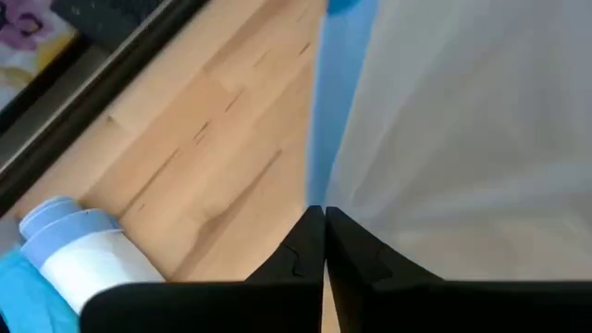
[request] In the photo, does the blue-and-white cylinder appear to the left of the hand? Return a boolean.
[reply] True
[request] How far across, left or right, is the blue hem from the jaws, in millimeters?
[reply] 24 right
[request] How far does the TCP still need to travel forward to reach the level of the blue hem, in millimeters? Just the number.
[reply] 201
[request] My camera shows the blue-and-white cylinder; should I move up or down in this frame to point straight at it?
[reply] down
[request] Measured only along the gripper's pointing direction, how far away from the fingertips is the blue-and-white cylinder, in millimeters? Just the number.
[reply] 112
